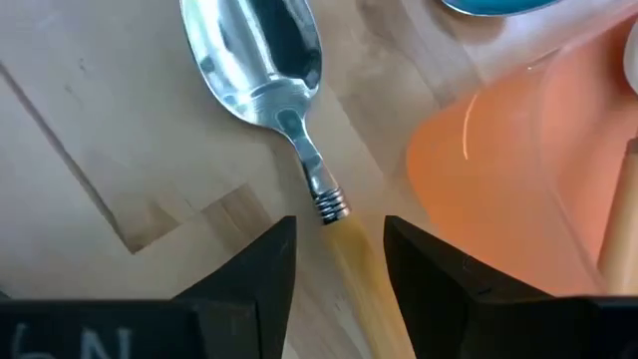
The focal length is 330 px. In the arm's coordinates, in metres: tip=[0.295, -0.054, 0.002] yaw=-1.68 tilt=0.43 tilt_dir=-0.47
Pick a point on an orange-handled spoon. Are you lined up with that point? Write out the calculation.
Orange-handled spoon: at (289, 100)
Spot straight below the gripper: (342, 228)
Error right in the picture ≈ -0.020 m
Error up in the picture ≈ 0.044 m
Picture right, in the arm's axes = (cos(yaw), sin(yaw)) = (cos(-1.68), sin(-1.68)) = (-0.109, -0.994)
Picture up, in the arm's axes = (-sin(yaw), cos(yaw)) = (0.994, -0.109)
Move = error right * picture right + error up * picture up = -0.020 * (-0.109, -0.994) + 0.044 * (0.994, -0.109) = (0.046, 0.015) m
Target = tip + move = (0.295, -0.054) + (0.046, 0.015) = (0.341, -0.039) m
Length of the move = sqrt(0.046^2 + 0.015^2) = 0.048 m
Lined up (within 0.02 m)? 0.048 >= 0.02, so no
